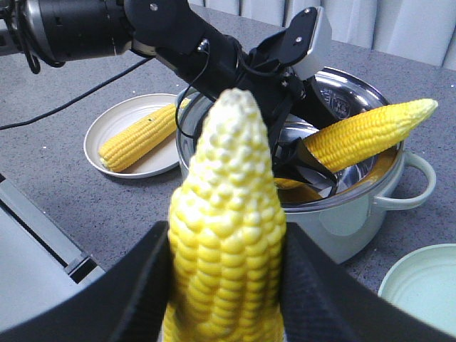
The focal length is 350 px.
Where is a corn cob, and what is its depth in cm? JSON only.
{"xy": [129, 145], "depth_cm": 51.4}
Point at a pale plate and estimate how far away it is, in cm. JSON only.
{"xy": [121, 115], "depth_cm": 62.0}
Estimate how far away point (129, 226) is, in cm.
46.9
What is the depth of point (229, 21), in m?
0.859
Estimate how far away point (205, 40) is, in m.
0.294
